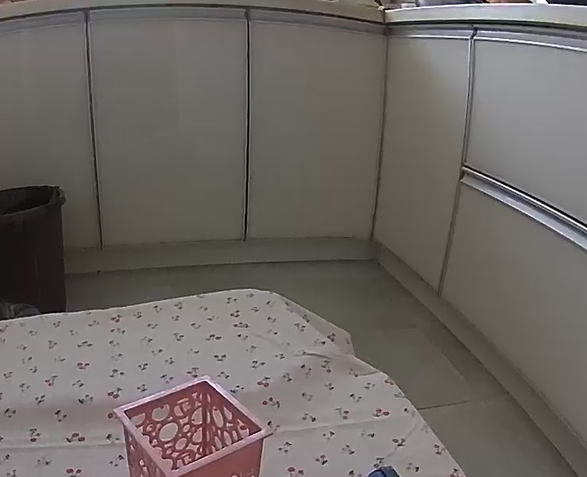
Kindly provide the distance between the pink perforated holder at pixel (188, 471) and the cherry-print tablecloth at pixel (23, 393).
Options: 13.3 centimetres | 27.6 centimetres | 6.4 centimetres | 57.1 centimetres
27.6 centimetres

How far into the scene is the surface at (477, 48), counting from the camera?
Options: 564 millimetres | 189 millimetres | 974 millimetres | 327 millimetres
974 millimetres

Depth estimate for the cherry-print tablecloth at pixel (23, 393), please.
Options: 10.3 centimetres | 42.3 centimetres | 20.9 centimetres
42.3 centimetres

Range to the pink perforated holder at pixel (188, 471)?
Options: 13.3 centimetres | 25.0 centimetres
25.0 centimetres

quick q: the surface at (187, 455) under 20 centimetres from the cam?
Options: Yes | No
No

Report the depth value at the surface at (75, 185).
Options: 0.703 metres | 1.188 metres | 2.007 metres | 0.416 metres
1.188 metres

